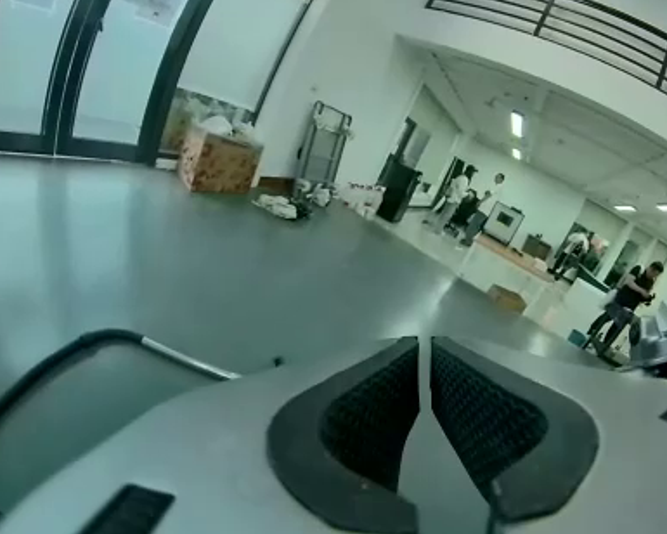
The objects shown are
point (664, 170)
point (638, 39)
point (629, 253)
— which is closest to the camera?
point (638, 39)

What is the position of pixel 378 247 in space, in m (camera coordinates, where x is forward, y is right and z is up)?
(2.647, 0.445, 0.195)

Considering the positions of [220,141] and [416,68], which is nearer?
[220,141]

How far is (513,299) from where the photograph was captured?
259.2 cm

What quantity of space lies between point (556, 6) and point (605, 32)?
650mm

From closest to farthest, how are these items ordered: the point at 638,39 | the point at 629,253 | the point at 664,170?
1. the point at 638,39
2. the point at 664,170
3. the point at 629,253

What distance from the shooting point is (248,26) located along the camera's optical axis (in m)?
1.830

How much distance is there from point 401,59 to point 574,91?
7.713 ft

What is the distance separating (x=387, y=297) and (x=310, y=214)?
1.293m

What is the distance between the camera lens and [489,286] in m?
2.764

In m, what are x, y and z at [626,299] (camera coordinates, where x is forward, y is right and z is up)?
(2.110, 3.680, -0.678)

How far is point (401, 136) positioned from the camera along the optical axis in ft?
14.874

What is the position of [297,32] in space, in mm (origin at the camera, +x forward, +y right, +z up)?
(2049, -535, 2245)

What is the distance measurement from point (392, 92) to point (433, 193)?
392.0cm

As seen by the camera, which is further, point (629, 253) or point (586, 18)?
point (629, 253)

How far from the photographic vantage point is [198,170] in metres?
2.062

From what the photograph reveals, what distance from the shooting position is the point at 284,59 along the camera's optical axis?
2.192 meters

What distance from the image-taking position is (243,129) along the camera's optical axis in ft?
7.173

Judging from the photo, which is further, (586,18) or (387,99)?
(387,99)

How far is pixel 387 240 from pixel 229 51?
8.116ft

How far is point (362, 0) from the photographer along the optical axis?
1918 mm

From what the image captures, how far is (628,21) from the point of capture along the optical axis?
78.5 cm

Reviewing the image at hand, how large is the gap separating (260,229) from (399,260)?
51.35 inches
